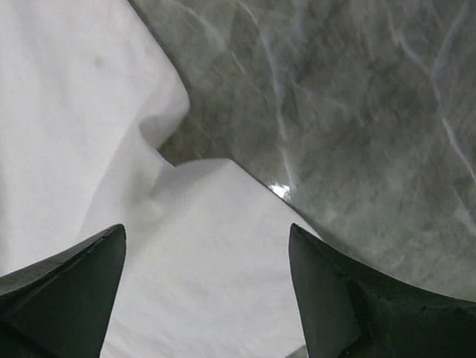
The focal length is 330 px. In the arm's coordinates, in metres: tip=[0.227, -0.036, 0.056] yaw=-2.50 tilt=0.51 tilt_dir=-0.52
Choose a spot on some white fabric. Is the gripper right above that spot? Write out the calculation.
White fabric: pixel (64, 94)
Where the gripper would land: (226, 193)
Gap right in the picture ≈ -0.095 m
Gap up in the picture ≈ 0.055 m
Picture right, in the arm's axes = (cos(yaw), sin(yaw)) = (cos(-2.50), sin(-2.50)) = (-0.801, -0.598)
Picture up, in the arm's axes = (-sin(yaw), cos(yaw)) = (0.598, -0.801)
Move = gap right × picture right + gap up × picture up = -0.095 × (-0.801, -0.598) + 0.055 × (0.598, -0.801) = (0.109, 0.013) m
Target = tip + move = (0.227, -0.036) + (0.109, 0.013) = (0.336, -0.023) m
Distance to move = √(0.109² + 0.013²) = 0.110 m
Lined up (within 0.02 m)? 0.110 ≥ 0.02, so no
